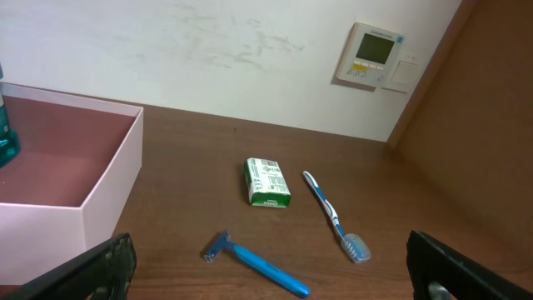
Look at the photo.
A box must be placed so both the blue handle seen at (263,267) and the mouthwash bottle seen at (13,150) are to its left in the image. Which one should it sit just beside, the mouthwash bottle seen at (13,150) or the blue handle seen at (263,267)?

The blue handle.

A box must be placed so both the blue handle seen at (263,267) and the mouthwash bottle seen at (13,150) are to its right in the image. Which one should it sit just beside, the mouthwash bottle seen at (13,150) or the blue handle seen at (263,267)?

The mouthwash bottle.

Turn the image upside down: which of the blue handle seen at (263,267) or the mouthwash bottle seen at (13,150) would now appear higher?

The blue handle.

